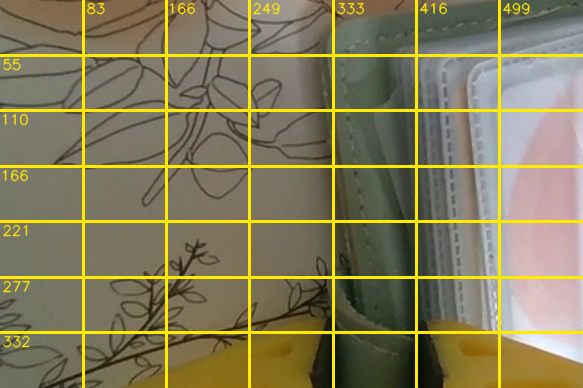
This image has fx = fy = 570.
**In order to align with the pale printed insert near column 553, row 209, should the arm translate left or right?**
right

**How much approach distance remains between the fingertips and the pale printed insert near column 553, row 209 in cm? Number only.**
1.0

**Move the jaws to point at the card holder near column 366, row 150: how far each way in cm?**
left: 0.2; up: 3.1

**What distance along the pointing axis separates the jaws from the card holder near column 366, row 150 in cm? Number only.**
1.1

